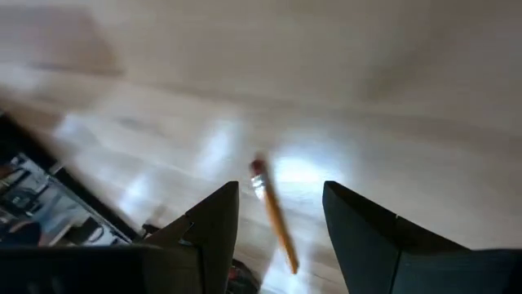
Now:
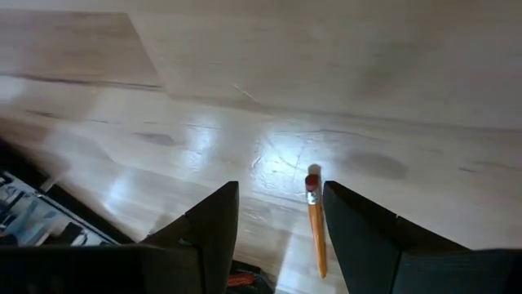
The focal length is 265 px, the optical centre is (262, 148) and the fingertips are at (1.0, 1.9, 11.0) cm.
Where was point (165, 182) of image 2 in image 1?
[167, 174]
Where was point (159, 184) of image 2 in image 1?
[162, 176]
